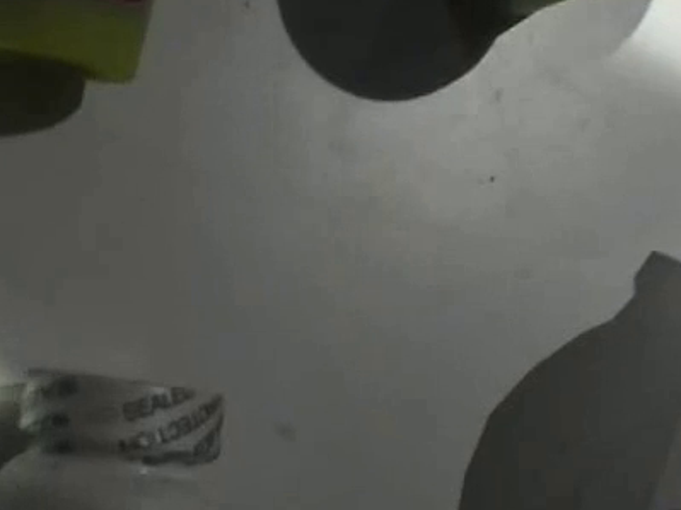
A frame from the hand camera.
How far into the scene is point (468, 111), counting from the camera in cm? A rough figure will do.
30 cm
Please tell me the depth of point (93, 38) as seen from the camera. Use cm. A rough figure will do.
23 cm
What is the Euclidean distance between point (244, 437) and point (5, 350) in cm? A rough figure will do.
6 cm
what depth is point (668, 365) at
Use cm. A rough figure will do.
31 cm
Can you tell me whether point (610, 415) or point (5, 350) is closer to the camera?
Point (5, 350)
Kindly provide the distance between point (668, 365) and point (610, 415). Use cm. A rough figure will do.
2 cm
